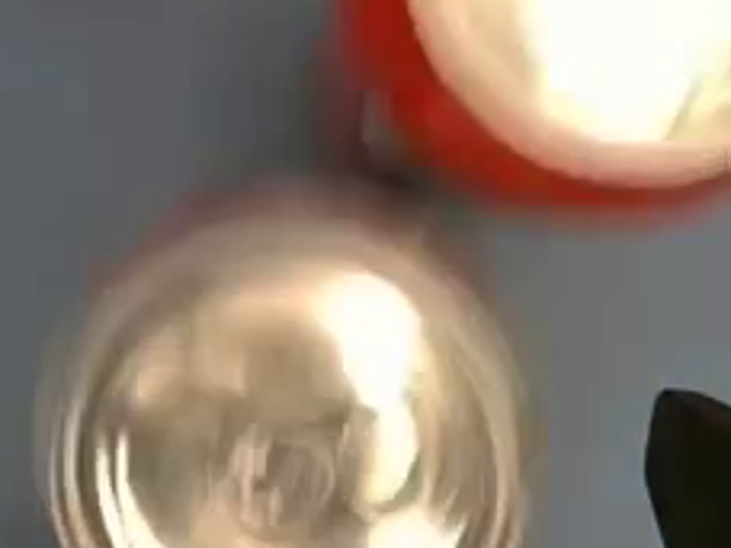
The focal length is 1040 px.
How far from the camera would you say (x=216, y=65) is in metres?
0.233

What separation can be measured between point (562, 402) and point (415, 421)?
134 millimetres

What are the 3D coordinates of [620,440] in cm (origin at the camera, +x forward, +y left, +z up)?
(24.6, -5.6, -3.7)

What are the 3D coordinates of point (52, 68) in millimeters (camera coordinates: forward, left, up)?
(230, 72, 47)

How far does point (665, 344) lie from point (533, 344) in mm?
29

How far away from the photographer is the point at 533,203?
0.429 feet

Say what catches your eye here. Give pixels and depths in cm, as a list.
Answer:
- silver can (280, 440): 11.5 cm

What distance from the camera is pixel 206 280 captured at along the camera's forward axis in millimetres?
117

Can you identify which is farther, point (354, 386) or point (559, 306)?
point (559, 306)

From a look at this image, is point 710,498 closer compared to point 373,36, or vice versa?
point 710,498

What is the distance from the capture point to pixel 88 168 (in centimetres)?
23.2

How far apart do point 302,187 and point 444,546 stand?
0.131m

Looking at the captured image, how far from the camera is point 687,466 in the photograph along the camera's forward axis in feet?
0.343

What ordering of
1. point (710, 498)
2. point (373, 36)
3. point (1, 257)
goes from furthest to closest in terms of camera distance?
point (1, 257) → point (373, 36) → point (710, 498)

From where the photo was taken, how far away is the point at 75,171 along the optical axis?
0.232 meters

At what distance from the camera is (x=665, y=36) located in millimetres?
116

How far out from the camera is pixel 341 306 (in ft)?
0.383

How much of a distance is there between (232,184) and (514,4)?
5.10 inches
